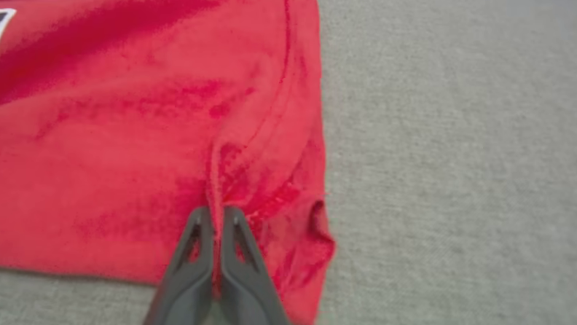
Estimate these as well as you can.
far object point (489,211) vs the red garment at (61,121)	point (489,211)
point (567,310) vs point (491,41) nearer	point (567,310)
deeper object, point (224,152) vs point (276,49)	point (276,49)
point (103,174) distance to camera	0.101 meters
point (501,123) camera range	0.165 meters
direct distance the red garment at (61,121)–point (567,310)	0.167 meters
